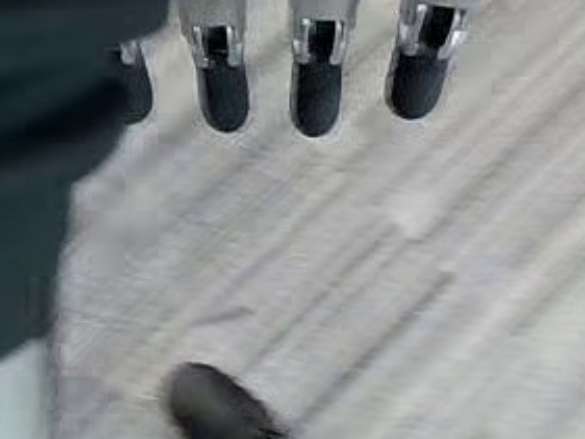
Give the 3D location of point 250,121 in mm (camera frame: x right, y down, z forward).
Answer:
(-42, -96, 657)

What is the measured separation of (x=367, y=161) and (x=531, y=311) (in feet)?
0.69

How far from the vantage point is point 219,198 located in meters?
0.63

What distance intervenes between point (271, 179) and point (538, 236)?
0.857 feet

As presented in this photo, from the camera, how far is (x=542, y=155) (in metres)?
0.67

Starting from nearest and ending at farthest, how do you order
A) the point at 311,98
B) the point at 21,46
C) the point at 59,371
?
1. the point at 21,46
2. the point at 311,98
3. the point at 59,371

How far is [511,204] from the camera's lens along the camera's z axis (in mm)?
652

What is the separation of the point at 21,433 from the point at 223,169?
57.2 cm

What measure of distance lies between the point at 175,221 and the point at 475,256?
0.29 meters

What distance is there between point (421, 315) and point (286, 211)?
160 millimetres

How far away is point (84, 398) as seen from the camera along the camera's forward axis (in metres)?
0.56

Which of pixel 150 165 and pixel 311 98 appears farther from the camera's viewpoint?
pixel 150 165

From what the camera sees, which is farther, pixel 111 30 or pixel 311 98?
pixel 311 98

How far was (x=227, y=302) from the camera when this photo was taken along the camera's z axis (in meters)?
0.60

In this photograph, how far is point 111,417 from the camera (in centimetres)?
56.0

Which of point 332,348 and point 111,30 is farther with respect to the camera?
point 332,348

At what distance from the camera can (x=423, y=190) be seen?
25.58 inches

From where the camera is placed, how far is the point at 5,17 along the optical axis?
5.0 centimetres

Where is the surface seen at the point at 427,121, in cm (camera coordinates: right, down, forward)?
(13.4, -9.6, 67.3)

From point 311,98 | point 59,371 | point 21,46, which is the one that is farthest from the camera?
point 59,371

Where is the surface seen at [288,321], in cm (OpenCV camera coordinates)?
(-0.4, 9.4, 59.8)

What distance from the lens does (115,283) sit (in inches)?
23.47

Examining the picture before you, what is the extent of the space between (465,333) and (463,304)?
2.7 centimetres
